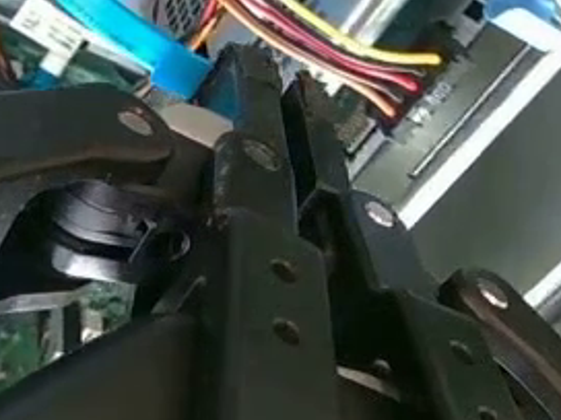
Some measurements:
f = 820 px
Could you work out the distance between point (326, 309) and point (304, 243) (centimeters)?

1.1

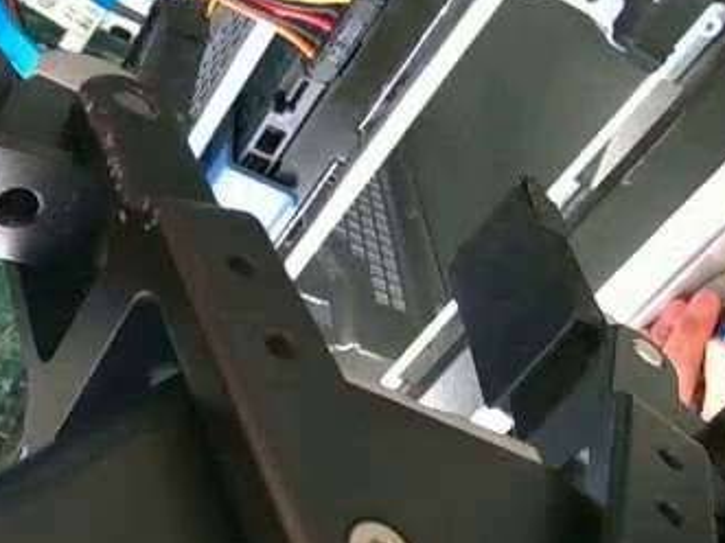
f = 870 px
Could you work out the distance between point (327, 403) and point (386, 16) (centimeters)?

13.5

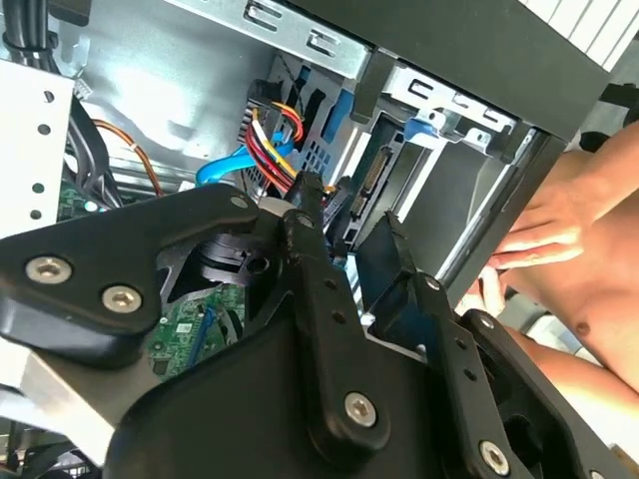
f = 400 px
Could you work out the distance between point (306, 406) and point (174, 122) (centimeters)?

26.8

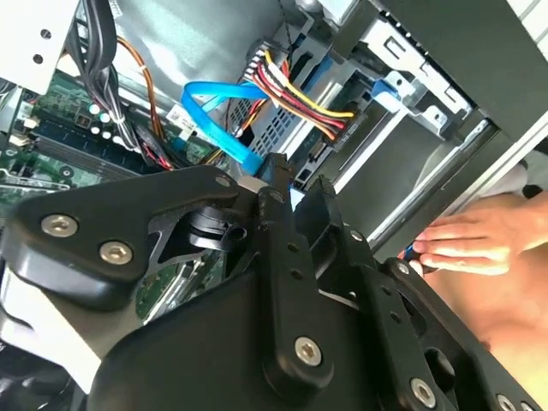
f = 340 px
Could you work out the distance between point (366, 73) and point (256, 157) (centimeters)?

7.5

